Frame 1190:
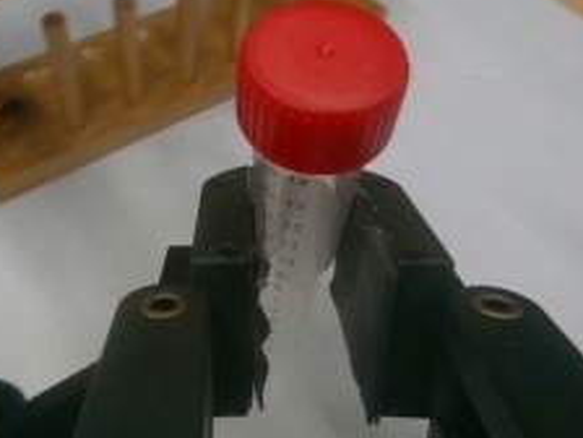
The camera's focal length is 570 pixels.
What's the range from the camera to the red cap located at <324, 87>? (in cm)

About 5.5 centimeters

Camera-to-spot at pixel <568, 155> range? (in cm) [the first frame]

About 30.6 centimeters

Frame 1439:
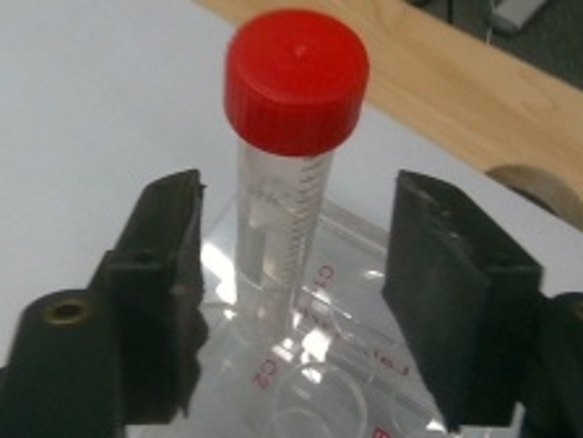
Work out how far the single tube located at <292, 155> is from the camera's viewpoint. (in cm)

About 8.4 centimeters

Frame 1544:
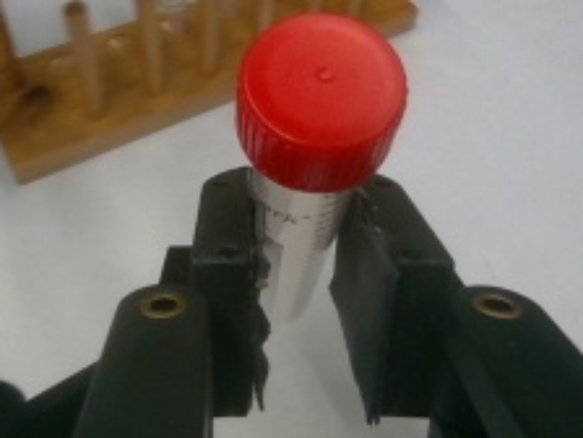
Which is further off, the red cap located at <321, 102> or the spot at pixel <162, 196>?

The spot at pixel <162, 196>

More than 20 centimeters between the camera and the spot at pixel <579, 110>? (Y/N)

Y

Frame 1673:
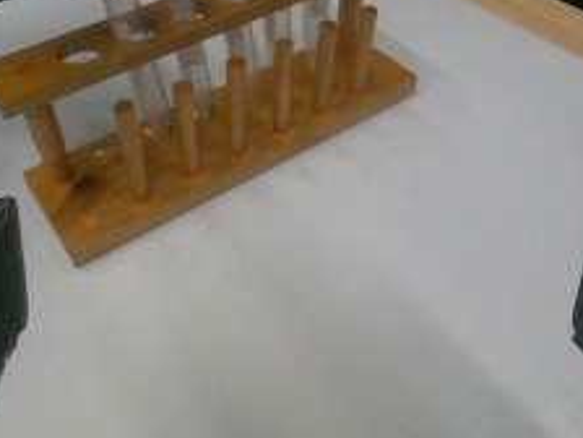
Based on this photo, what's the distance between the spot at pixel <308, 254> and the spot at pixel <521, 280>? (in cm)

About 10.3 centimeters

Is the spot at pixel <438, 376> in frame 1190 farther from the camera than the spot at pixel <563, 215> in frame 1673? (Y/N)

N

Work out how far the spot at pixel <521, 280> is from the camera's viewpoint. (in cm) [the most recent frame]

About 28.5 centimeters

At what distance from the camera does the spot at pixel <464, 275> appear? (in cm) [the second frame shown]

About 8.0 centimeters

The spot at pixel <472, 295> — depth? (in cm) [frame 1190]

About 7.2 centimeters

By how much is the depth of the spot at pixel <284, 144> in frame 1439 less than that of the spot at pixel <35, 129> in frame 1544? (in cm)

16.9 centimeters

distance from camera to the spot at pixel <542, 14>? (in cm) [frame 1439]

About 128.8 centimeters

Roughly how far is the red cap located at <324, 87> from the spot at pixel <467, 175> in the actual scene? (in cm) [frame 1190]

About 24.8 centimeters

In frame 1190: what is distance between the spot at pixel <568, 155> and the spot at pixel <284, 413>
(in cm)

About 20.3 centimeters

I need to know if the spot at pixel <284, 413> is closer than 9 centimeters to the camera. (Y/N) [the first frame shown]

N

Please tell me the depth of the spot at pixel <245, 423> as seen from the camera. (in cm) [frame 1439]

About 17.2 centimeters

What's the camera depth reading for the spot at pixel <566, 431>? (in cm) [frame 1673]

About 23.8 centimeters

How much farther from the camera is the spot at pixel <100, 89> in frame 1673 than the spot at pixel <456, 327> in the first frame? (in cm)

30.7 centimeters

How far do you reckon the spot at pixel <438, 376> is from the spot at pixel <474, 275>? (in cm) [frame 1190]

About 18.9 centimeters

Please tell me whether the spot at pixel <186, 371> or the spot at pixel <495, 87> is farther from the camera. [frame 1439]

The spot at pixel <495, 87>

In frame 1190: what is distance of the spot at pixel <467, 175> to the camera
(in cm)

About 28.8 centimeters

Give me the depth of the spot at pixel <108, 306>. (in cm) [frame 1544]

About 22.4 centimeters

